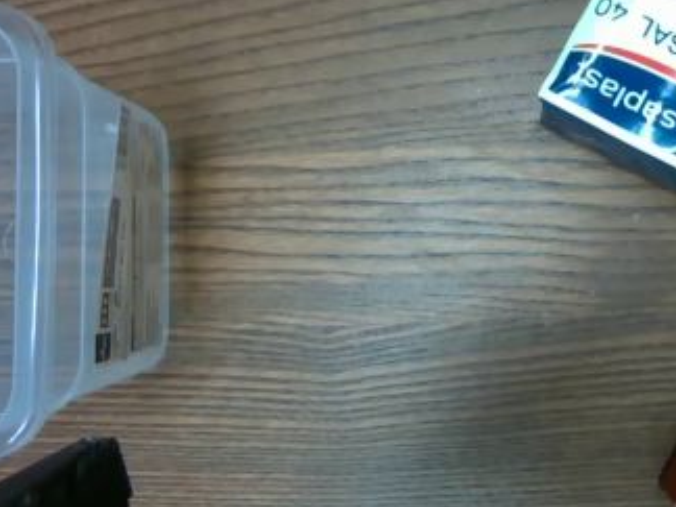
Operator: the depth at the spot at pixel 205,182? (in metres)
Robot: about 0.301 m
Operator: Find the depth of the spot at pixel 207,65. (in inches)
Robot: about 11.9 in
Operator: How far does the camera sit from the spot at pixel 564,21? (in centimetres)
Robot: about 26.4 cm
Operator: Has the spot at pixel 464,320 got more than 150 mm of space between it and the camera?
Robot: yes
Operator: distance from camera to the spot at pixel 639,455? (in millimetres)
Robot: about 254 mm
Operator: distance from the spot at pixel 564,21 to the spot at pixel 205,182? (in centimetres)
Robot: about 16.6 cm
